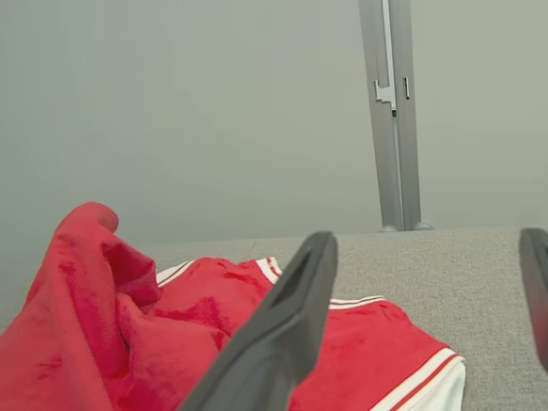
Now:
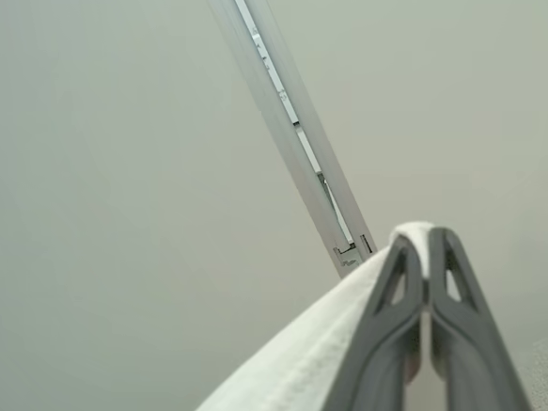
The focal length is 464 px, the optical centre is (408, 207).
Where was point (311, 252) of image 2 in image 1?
[350, 81]
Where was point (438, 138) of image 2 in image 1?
[514, 11]
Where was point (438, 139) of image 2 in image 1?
[514, 12]
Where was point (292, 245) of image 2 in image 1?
[334, 68]
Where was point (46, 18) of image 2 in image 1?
out of view
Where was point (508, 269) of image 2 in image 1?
[528, 166]
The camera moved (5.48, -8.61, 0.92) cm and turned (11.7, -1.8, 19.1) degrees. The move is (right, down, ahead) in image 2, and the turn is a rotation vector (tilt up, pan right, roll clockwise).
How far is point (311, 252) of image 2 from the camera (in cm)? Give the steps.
In image 1: (350, 81)
Lens distortion: small
Corrected for the turn = (350, 81) rotated by (-11.7, 1.8, -19.1) degrees = (345, 200)
Parallax in y = 200 − 252 = -52 px
Pixels from centre = 200 − 207 = -7 px
Depth = (focal length × move down − pixels from centre × move ahead) / parallax = (464 × (-8.61) − (-7) × 0.92) / (-52) = (-3995.04 − (-6.44)) / (-52) = -3988.6 / (-52) = 76.7 cm
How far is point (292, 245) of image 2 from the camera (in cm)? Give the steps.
In image 1: (334, 68)
Lens distortion: small
Corrected for the turn = (334, 68) rotated by (-11.7, 1.8, -19.1) degrees = (326, 193)
Parallax in y = 193 − 245 = -52 px
Pixels from centre = 193 − 207 = -14 px
Depth = (focal length × move down − pixels from centre × move ahead) / parallax = (464 × (-8.61) − (-14) × 0.92) / (-52) = (-3995.04 − (-12.88)) / (-52) = -3982.16 / (-52) = 76.6 cm
